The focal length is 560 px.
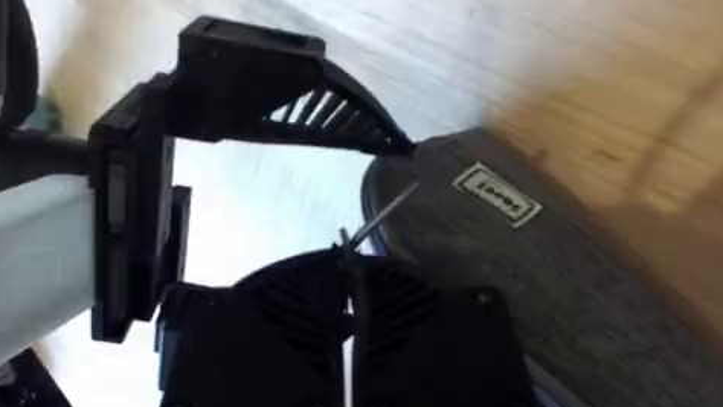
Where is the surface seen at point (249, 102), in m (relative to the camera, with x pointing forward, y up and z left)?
(0.209, 0.038, 0.042)

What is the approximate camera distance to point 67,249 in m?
0.206

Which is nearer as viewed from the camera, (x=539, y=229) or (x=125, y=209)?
(x=125, y=209)

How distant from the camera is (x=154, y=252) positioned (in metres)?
0.224

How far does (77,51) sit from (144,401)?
34.0 cm

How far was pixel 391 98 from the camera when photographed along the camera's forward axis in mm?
337

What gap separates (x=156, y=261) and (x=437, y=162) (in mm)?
131

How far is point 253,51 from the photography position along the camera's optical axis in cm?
20.1

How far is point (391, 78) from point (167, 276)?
17.2 centimetres

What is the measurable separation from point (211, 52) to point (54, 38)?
1.461 ft

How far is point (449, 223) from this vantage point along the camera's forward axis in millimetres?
232

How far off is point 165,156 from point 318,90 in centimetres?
6.5

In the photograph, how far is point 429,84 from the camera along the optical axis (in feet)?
1.057

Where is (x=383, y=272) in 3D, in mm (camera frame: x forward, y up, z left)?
(153, -19, -6)

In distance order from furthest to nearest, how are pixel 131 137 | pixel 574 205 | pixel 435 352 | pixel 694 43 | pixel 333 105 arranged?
pixel 574 205
pixel 694 43
pixel 333 105
pixel 131 137
pixel 435 352

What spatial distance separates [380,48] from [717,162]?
7.32 inches

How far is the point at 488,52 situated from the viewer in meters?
0.301

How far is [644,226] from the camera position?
265mm

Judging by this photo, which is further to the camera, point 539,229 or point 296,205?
point 296,205

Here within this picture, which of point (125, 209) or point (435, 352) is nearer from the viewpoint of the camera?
point (435, 352)

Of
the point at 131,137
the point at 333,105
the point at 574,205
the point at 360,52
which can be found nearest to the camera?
the point at 131,137

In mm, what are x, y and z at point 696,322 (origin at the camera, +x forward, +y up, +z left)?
(255, -54, -150)

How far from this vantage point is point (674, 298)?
0.260 metres
